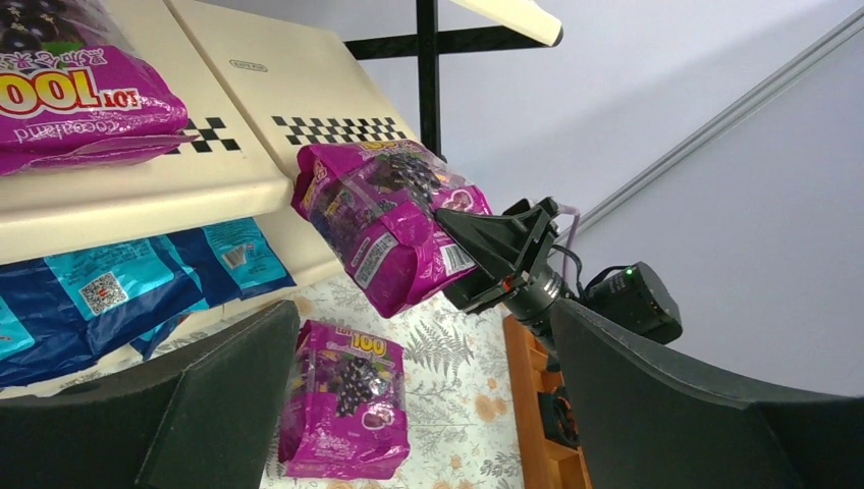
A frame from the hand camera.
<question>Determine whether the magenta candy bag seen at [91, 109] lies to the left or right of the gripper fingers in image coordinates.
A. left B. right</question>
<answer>A.</answer>
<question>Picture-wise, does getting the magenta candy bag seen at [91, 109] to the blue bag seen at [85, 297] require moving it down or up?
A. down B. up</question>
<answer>A.</answer>
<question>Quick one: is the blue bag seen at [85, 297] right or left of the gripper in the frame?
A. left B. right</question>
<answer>A.</answer>
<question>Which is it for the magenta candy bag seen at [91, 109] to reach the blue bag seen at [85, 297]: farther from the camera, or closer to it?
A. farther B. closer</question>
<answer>A.</answer>
